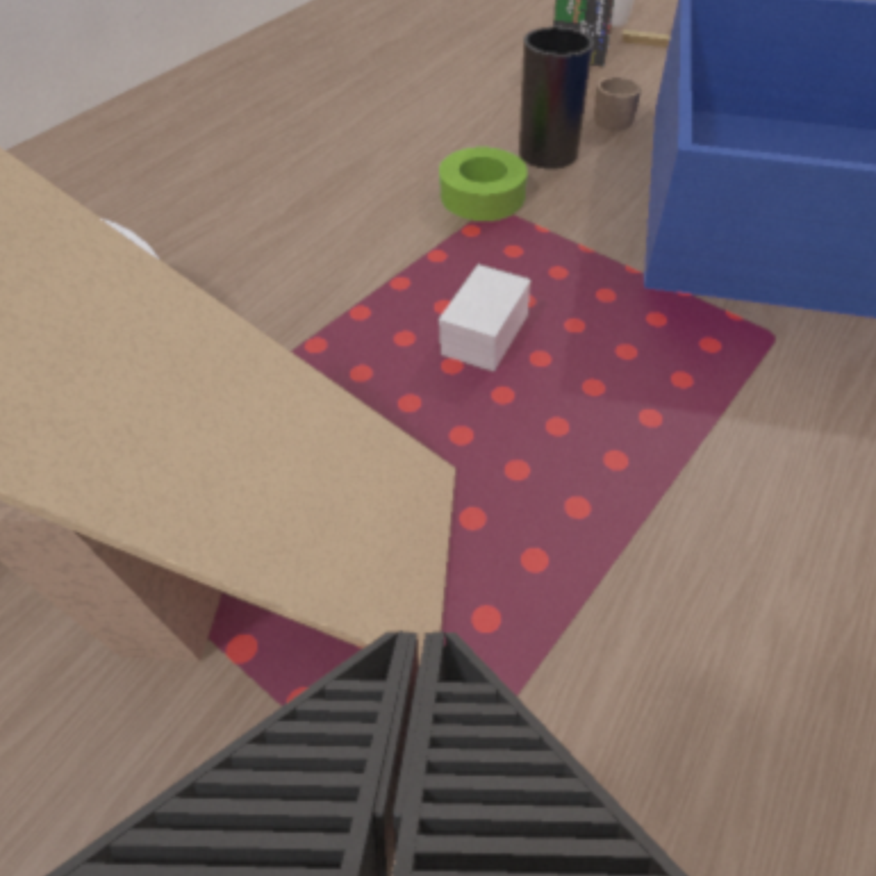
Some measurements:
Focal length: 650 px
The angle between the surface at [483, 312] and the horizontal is 0 deg.
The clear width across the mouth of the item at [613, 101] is 0.029 m.
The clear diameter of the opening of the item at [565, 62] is 0.041 m.
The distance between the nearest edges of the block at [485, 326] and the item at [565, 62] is 0.153 m.
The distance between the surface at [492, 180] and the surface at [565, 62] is 0.084 m.
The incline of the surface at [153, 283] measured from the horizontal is 49 deg.
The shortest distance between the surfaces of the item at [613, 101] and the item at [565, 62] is 0.035 m.
